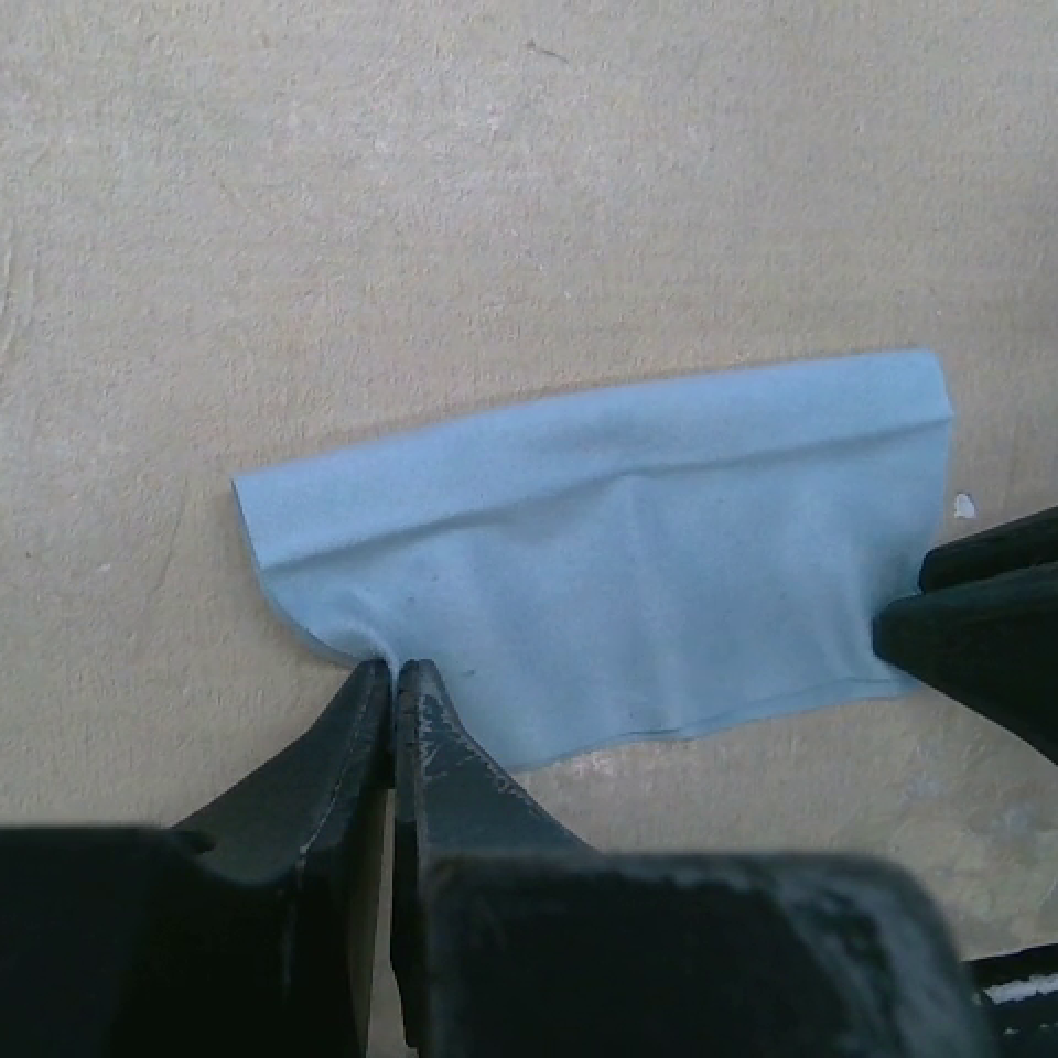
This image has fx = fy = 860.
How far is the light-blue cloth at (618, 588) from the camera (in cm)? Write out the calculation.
Real size ≈ 6.6 cm
Endpoints: (582, 392), (645, 734)
Size in the image = √((645 - 582)² + (734 - 392)²) = 348 px
Depth = focal length · real size / size in the image = 860 · 6.6 / 348 = 16.3 cm
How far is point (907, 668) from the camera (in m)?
0.16
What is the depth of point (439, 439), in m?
0.15
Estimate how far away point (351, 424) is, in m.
0.15
